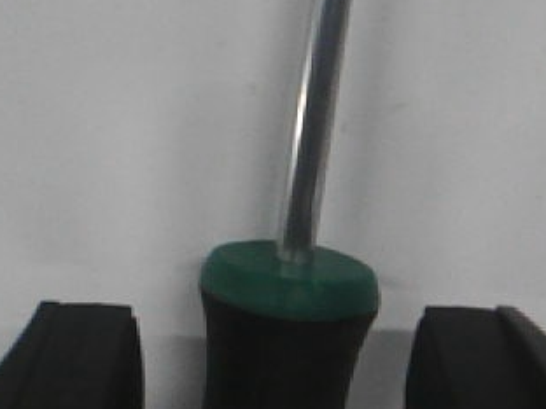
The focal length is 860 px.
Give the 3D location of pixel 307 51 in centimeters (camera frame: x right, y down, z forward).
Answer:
(0.5, -2.3, 12.6)

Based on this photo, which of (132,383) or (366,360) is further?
(366,360)

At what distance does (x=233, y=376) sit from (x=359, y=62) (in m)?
0.053

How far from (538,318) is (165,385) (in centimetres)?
6.1

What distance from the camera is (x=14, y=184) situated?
14.0 centimetres

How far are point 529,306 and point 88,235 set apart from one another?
2.82 inches

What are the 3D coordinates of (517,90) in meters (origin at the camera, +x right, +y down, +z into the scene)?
(0.038, -0.018, 0.134)

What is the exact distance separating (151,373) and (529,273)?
63mm

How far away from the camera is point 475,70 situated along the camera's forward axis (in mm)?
133

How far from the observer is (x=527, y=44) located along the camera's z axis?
0.434 ft

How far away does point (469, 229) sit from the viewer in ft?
0.453

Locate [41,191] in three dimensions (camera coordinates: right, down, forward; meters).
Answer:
(-0.037, -0.002, 0.140)

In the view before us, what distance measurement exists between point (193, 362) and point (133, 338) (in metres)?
0.037

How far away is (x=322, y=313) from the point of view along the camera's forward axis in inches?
4.21

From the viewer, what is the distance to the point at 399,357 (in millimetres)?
142

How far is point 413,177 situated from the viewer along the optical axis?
137 mm

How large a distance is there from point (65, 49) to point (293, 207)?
0.154 feet

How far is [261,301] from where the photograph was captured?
0.351ft

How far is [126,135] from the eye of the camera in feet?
0.451

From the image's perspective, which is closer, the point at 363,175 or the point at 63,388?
the point at 63,388

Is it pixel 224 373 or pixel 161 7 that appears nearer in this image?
pixel 224 373
